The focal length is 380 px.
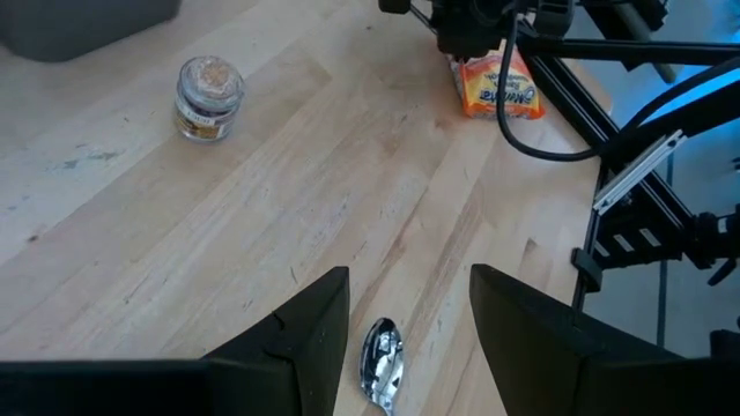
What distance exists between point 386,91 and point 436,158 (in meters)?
0.09

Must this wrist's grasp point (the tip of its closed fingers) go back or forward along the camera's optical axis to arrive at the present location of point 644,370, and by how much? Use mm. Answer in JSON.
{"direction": "back", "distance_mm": 63}

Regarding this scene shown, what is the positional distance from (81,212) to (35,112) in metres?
0.07

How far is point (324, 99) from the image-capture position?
34.7cm

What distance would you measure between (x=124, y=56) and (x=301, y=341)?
295 mm

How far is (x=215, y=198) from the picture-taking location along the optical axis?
0.881 ft

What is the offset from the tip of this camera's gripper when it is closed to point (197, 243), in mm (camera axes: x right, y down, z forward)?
(-129, 2, 143)

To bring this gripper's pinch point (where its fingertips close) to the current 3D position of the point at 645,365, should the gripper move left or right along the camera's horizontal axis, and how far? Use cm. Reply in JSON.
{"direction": "right", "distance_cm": 2.4}

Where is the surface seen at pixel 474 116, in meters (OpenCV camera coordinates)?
(0.121, -0.114, 0.445)

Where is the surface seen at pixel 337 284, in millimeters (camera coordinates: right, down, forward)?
(-9, 17, 89)

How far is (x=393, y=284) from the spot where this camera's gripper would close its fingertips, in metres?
0.22

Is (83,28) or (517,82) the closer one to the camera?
(83,28)

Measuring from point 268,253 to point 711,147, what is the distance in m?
4.93

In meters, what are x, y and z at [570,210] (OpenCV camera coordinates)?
(0.265, -0.001, 0.499)

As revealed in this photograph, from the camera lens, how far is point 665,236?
2.067 feet

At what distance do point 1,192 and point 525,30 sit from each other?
1.926 ft

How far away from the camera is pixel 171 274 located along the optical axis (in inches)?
9.42

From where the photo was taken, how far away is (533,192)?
46.9 centimetres

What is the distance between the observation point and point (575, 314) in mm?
72

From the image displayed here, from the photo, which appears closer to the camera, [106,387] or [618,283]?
[106,387]

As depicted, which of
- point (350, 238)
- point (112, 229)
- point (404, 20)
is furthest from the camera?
point (404, 20)

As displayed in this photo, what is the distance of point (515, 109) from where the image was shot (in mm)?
469

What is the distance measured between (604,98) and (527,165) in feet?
1.00

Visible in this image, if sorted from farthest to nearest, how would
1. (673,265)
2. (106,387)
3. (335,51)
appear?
(673,265)
(335,51)
(106,387)

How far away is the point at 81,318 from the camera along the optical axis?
209 mm

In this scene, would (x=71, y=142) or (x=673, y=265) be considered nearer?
(x=71, y=142)

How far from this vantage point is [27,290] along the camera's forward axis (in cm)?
20.1
